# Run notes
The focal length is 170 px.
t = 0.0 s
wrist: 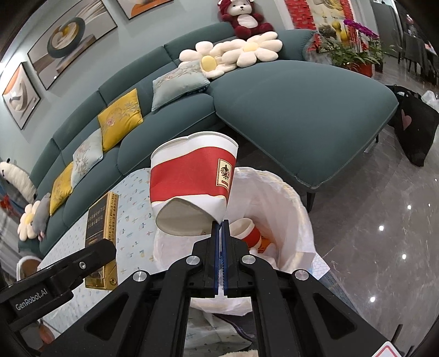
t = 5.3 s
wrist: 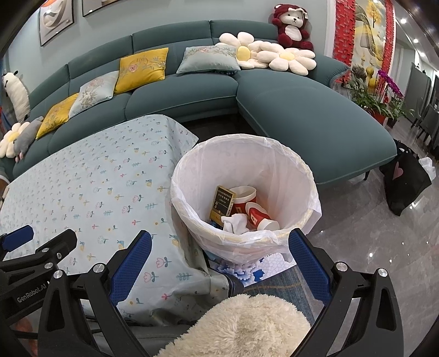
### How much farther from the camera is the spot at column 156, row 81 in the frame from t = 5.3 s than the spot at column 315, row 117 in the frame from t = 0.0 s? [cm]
50.9 centimetres.

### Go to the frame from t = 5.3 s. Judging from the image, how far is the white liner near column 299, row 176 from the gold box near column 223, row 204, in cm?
20.2 centimetres.

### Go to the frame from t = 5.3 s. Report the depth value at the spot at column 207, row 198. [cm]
43.2 centimetres.

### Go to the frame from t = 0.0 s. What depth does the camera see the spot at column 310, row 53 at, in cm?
119.1 centimetres.

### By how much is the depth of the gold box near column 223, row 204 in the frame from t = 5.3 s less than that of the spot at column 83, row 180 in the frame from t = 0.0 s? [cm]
51.4 centimetres.

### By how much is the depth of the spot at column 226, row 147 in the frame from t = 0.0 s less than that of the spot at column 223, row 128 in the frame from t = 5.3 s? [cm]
108.2 centimetres.

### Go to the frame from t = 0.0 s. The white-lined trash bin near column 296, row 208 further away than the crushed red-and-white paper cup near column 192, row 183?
Yes.

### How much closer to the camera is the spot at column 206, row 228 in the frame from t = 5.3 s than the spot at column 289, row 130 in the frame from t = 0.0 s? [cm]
24.0 centimetres.

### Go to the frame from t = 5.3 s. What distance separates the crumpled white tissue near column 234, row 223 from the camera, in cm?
37.2 centimetres.

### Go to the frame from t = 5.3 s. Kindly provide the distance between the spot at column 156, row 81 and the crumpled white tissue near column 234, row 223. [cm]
108.5 centimetres.

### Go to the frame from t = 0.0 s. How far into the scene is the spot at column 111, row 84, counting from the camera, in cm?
108.3 centimetres.

